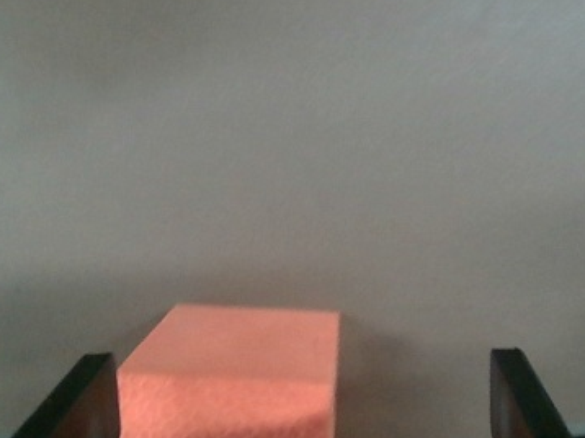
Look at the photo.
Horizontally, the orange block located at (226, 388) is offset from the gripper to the left.
